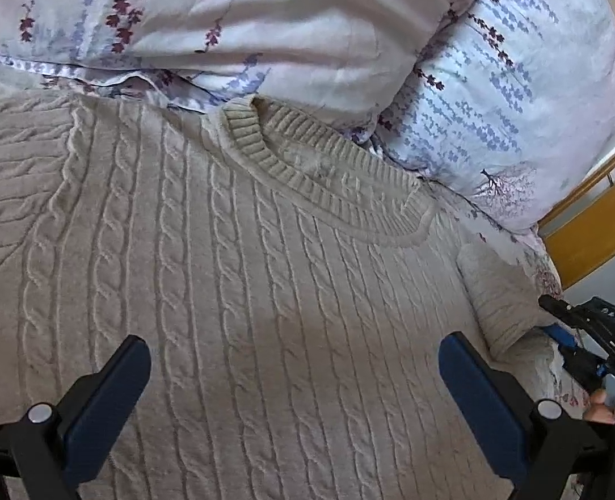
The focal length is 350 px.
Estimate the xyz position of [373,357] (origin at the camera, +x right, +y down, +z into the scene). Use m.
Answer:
(0.037, 0.061, 0.190)

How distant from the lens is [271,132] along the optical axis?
0.773 ft

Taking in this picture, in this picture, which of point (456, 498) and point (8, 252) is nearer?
point (8, 252)

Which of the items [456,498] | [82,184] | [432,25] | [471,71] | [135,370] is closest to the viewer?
[135,370]

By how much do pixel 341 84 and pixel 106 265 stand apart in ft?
0.621

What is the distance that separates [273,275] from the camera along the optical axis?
0.596 feet

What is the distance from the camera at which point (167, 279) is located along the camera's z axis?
0.475 feet

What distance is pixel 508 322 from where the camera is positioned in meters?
0.267

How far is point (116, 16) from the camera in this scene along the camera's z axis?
0.449 ft

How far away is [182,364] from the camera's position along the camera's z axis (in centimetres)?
12.8

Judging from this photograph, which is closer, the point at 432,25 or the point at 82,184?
the point at 82,184

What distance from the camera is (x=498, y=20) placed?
0.247 meters

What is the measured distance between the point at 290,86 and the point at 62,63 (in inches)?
6.16

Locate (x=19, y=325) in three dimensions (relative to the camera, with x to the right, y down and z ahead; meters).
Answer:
(-0.106, 0.029, 0.094)

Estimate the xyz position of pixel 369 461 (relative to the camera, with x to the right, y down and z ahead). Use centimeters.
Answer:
(3.1, 10.5, 14.8)

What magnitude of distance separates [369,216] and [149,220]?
164 millimetres

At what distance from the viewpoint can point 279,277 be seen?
0.183m

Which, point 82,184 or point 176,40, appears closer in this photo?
point 82,184

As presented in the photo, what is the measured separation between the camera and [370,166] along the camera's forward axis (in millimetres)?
295

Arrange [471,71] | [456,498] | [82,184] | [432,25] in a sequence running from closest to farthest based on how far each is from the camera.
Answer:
1. [82,184]
2. [456,498]
3. [432,25]
4. [471,71]

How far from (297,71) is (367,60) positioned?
0.056 meters

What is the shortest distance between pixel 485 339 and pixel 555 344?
0.133m

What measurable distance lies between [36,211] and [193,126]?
0.115 metres
